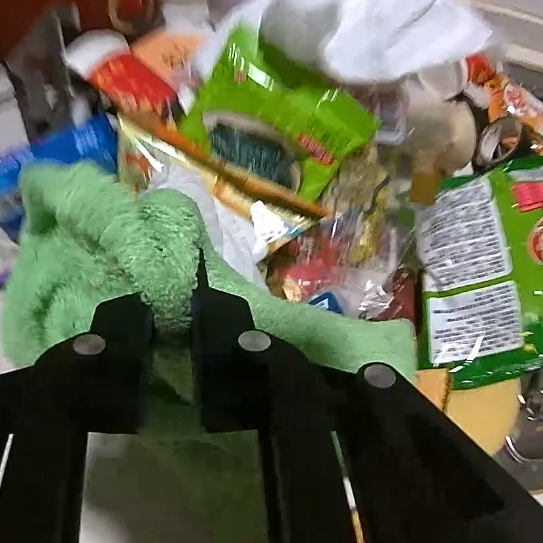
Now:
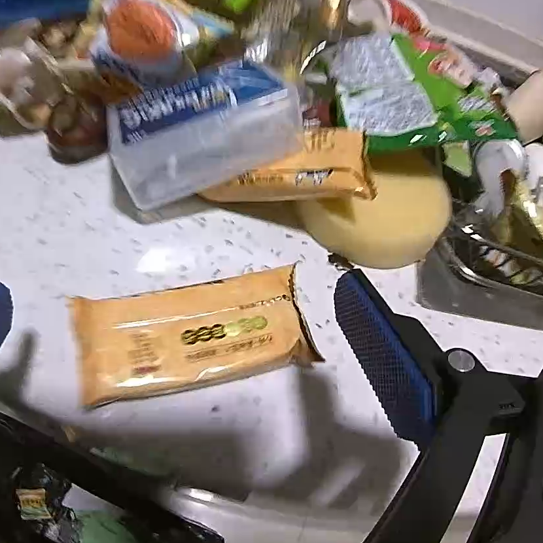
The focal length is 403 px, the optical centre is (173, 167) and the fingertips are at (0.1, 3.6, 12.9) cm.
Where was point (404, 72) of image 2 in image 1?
[501, 261]
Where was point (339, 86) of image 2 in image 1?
[428, 279]
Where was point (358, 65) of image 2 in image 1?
[451, 249]
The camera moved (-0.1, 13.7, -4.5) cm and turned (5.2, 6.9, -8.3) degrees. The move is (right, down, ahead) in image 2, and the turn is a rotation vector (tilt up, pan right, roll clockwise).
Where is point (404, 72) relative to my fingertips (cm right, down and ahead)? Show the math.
In image 1: (501, 261)
Lens distortion: too large to triangulate
Estimated depth ≈ 20.6 cm
Right of the camera ≈ 13.8 cm
Down from the camera ≈ -5.6 cm
Offset = (right, down, depth) - fingertips = (13.8, -5.6, 20.6) - (0.1, 3.6, 12.9) = (13.7, -9.2, 7.7) cm
Between the fingers? no
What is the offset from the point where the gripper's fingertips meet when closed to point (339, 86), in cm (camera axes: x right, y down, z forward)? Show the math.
In image 1: (428, 279)
Lens distortion: too large to triangulate
Estimated depth ≈ 22.0 cm
Right of the camera ≈ 9.8 cm
Down from the camera ≈ -4.8 cm
Offset = (right, down, depth) - fingertips = (9.8, -4.8, 22.0) - (0.1, 3.6, 12.9) = (9.7, -8.4, 9.1) cm
Between the fingers? no
